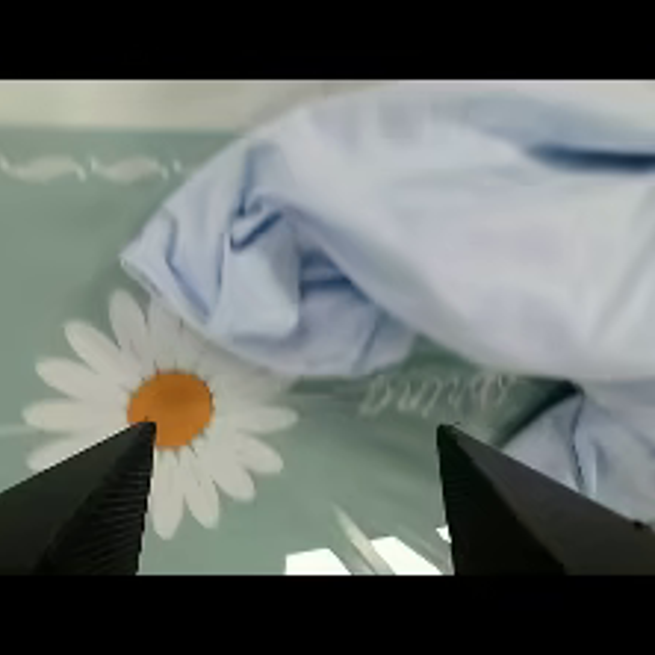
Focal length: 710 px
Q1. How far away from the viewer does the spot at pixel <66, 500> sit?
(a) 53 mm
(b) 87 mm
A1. b

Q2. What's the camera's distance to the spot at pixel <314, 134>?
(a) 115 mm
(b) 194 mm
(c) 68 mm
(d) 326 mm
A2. d

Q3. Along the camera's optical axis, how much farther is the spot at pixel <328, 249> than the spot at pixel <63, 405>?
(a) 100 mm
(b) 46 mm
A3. b

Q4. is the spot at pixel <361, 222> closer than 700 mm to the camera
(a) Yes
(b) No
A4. a

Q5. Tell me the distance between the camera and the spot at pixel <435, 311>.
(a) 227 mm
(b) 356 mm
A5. b

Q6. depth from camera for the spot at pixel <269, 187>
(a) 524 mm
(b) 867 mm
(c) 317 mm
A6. c

